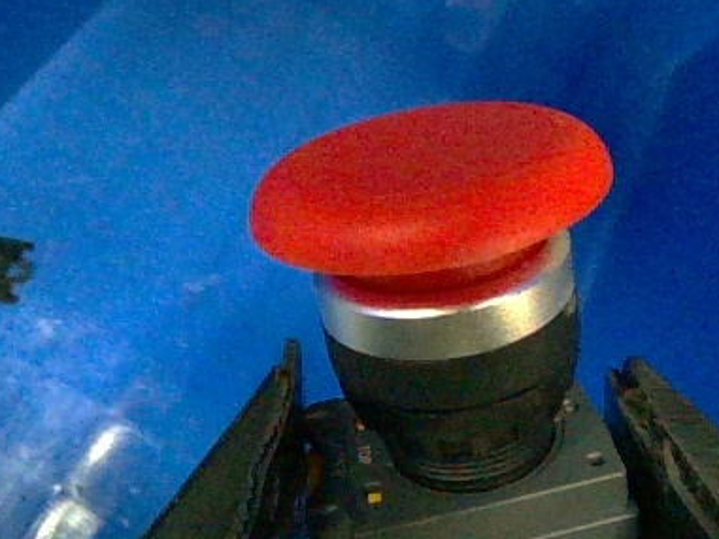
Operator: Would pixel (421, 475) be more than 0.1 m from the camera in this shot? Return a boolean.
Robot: False
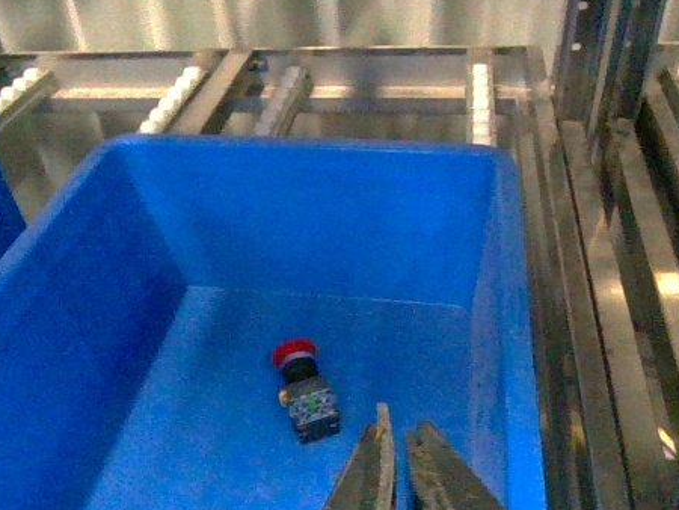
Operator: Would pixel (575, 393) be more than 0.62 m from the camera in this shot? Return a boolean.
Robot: False
